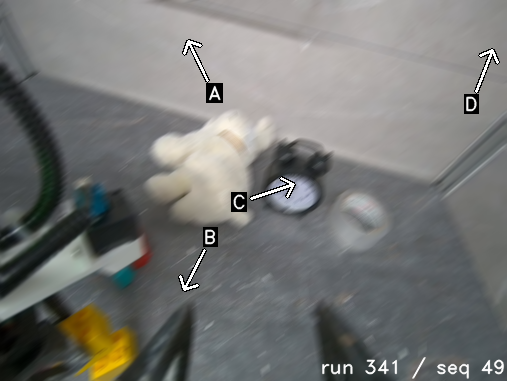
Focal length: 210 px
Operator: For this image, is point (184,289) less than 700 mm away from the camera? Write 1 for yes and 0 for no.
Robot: 1
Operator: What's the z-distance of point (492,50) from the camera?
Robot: around 368 mm
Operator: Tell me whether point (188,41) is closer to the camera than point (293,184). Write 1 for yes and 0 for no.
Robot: 0
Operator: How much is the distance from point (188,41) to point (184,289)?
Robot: around 469 mm
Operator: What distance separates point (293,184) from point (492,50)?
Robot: around 423 mm
